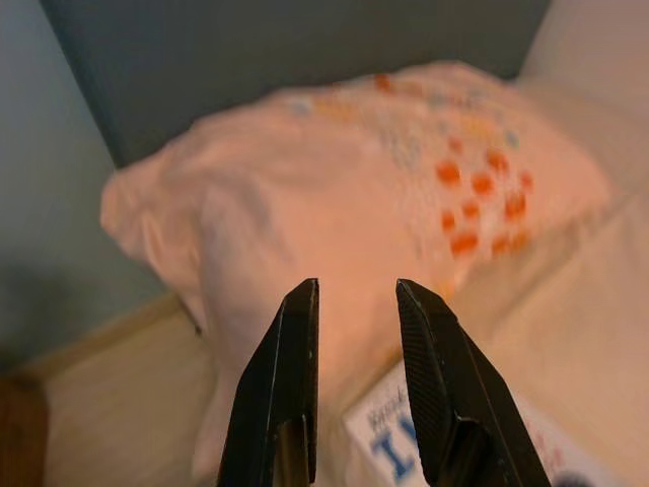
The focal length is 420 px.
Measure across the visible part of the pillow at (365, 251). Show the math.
Actual size ≈ 59.2 cm
Opposite edges: (194, 315), (596, 167)
Apparent size = √((596 − 194)² + (315 − 167)²) = 428 px
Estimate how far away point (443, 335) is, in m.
0.08
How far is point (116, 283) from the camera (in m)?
0.80
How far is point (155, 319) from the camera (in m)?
0.91
